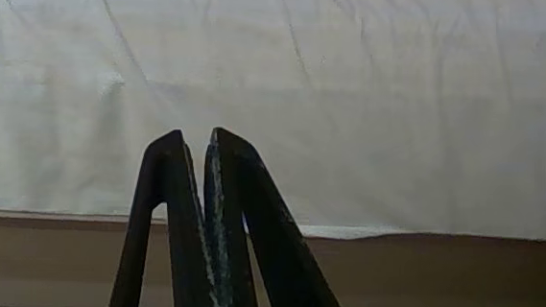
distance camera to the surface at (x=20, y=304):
87 cm
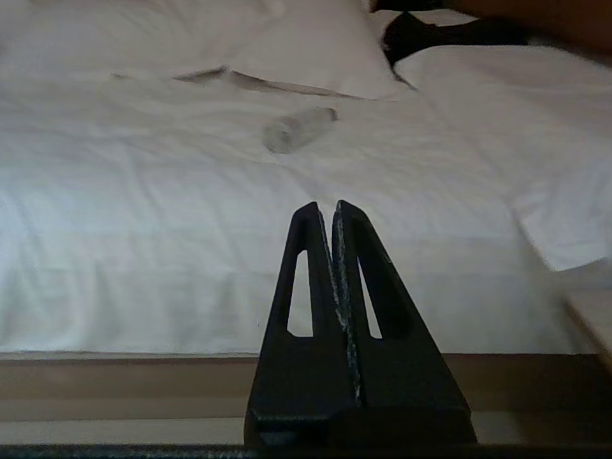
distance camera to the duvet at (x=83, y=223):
56 cm
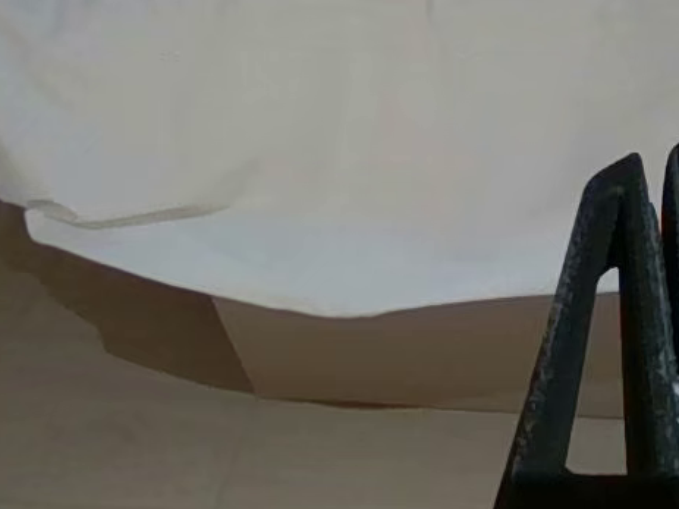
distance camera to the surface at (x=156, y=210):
72 cm
